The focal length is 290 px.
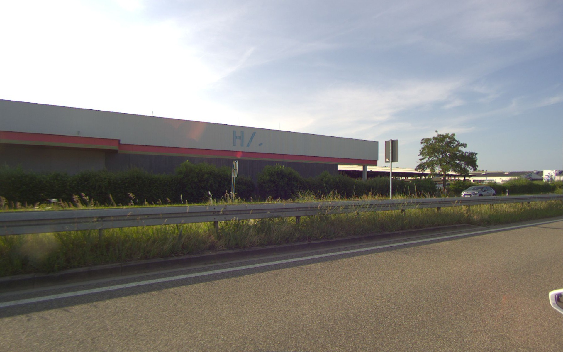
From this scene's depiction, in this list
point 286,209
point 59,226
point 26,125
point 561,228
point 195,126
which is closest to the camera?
point 59,226

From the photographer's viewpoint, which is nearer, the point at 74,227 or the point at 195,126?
the point at 74,227

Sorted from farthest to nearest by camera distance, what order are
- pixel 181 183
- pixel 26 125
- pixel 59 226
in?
pixel 26 125
pixel 181 183
pixel 59 226

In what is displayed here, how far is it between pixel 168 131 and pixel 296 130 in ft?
61.7

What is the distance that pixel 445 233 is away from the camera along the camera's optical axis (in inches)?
308

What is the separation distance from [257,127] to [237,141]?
383cm

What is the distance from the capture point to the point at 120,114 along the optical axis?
32899 mm

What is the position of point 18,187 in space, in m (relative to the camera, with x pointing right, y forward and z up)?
(-19.20, 20.94, -0.63)

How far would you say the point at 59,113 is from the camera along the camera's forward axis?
30.1 metres

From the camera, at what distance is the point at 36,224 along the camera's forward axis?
4.30 m

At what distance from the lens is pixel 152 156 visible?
34794 mm

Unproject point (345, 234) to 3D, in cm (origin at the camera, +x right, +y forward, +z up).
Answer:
(145, 674, -127)

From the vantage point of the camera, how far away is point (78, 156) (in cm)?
3102

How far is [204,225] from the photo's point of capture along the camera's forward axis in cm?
589

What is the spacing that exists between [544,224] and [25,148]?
39.8 metres

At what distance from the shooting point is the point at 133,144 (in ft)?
110

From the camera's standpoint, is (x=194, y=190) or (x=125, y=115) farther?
(x=125, y=115)

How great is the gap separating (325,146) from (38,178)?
121 ft

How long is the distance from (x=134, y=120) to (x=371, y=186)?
31404 mm

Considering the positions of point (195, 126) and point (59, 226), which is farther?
point (195, 126)

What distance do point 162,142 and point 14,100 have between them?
13813mm

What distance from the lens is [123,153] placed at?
109 ft

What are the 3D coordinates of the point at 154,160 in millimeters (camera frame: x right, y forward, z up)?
(-15536, 34851, 2010)
